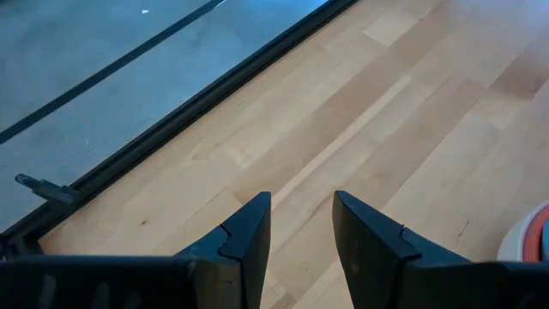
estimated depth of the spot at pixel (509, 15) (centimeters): 43
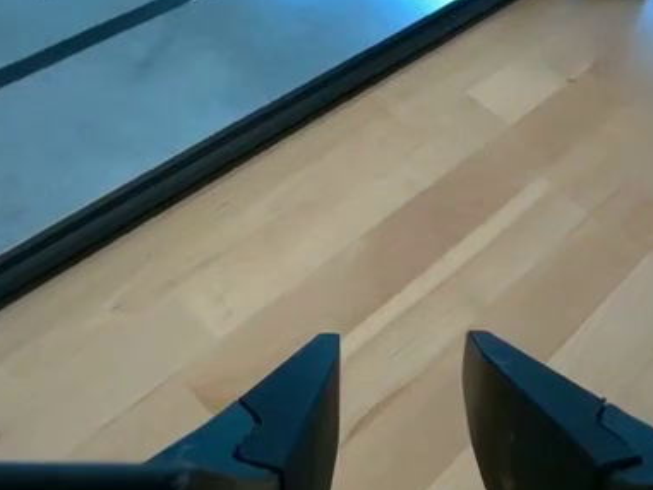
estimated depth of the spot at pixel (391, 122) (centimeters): 44
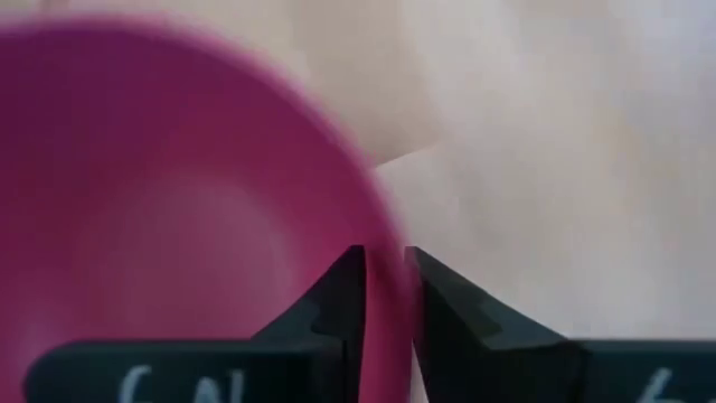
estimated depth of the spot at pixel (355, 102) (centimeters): 16
